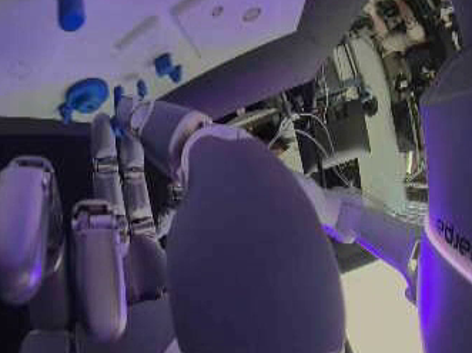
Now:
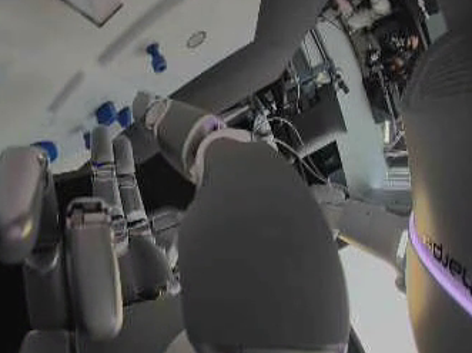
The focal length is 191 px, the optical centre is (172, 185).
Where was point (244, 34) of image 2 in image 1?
[289, 22]
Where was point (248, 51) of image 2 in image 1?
[290, 41]
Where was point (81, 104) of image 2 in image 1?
[145, 49]
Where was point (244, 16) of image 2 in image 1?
[292, 5]
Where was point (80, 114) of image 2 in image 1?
[140, 60]
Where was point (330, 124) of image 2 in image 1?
[354, 141]
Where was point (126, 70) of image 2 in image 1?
[191, 26]
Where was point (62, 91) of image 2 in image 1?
[135, 29]
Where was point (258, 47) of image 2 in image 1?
[298, 39]
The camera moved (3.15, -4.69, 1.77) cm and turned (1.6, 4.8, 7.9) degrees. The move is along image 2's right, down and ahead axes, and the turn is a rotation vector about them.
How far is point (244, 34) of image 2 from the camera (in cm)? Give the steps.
Match in image 1: (289, 22)
Lens distortion: too large to triangulate
Depth ≈ 21.6 cm
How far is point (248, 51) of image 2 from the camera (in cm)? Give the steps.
Match in image 1: (290, 41)
Lens distortion: too large to triangulate
Depth ≈ 28.4 cm
